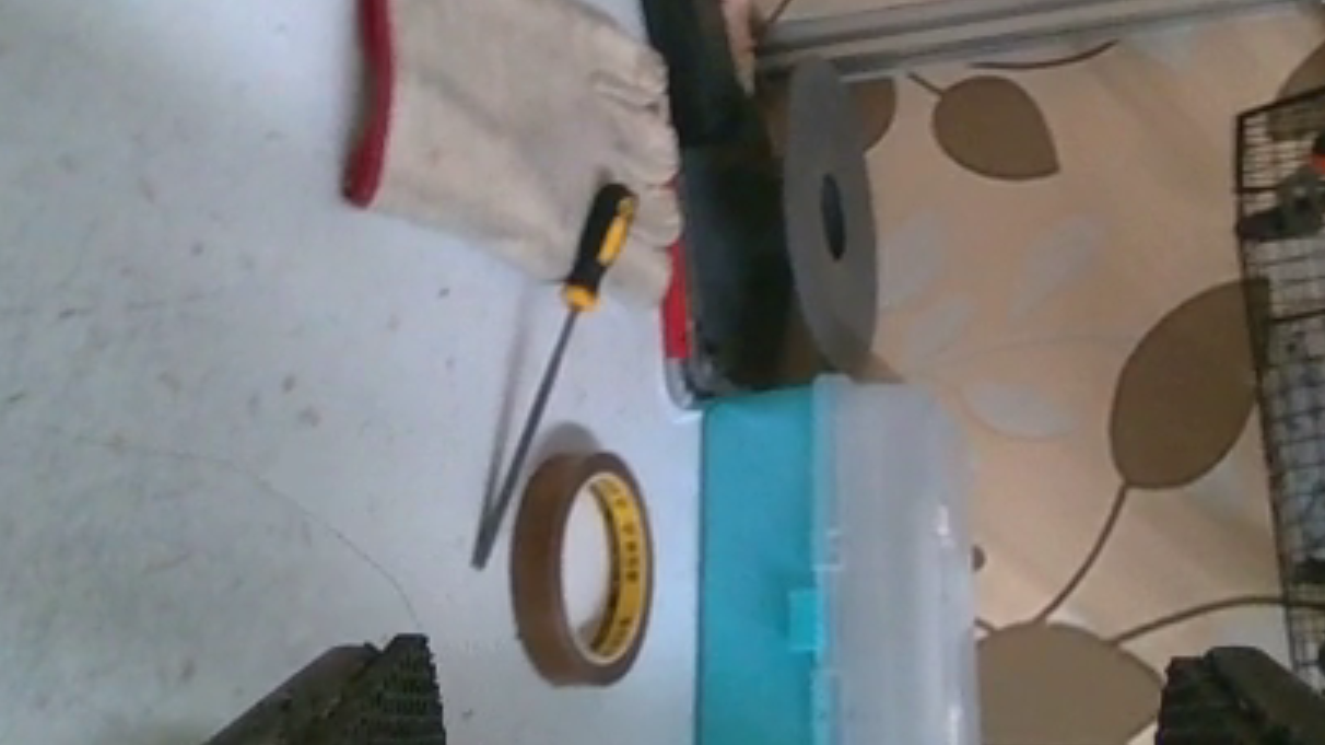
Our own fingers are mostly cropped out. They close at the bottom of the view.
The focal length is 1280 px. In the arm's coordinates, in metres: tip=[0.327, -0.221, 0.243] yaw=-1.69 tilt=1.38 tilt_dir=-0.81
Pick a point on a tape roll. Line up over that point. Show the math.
Tape roll: pixel (569, 480)
Where the gripper would land: left of the image
Offset right in the image ≈ 0.366 m
Offset up in the image ≈ 0.121 m
Image right, in the arm's axes = (cos(yaw), sin(yaw)) = (cos(-1.69), sin(-1.69)) = (-0.119, -0.993)
Image up, in the arm's axes = (-sin(yaw), cos(yaw)) = (0.993, -0.119)
Move = offset right × image right + offset up × image up = 0.366 × (-0.119, -0.993) + 0.121 × (0.993, -0.119) = (0.077, -0.378) m
Goal = tip + move = (0.327, -0.221) + (0.077, -0.378) = (0.404, -0.599) m
Distance to move = √(0.077² + (-0.378)²) = 0.386 m
Lined up before the move (within 0.02 m)? 0.386 ≥ 0.02, so no
